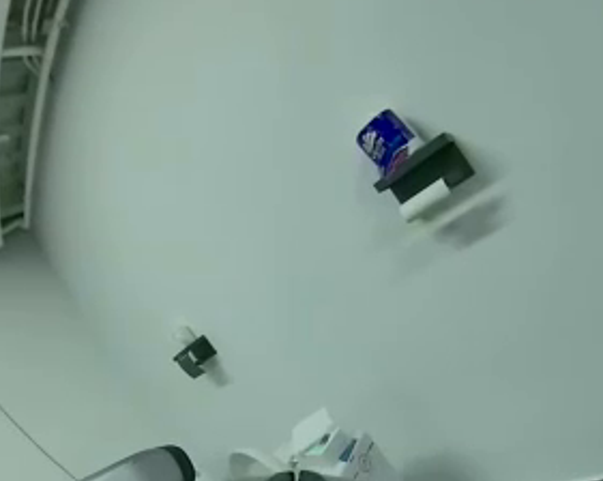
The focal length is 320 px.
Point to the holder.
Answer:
(428, 170)

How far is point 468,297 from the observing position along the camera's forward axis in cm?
68.8

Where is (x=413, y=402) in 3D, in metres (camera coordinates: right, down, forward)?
(0.330, 0.461, 0.834)

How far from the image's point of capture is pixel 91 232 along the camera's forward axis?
1491 millimetres

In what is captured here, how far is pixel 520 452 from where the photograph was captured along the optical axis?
0.684 metres

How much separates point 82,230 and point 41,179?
1.650 ft

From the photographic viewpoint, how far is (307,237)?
870mm

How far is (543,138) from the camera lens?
533 millimetres

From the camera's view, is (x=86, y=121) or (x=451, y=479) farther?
(x=86, y=121)

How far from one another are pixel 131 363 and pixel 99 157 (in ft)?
4.039

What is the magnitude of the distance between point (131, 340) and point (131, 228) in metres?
0.744

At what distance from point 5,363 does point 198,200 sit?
1727 mm

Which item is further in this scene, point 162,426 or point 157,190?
point 162,426

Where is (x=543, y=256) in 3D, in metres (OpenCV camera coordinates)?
(0.497, 0.014, 0.581)

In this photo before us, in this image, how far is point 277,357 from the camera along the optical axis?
1.066 metres

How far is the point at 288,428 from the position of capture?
3.818 feet

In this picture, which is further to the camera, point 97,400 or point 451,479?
point 97,400

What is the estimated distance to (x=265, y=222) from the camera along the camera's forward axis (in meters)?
0.928
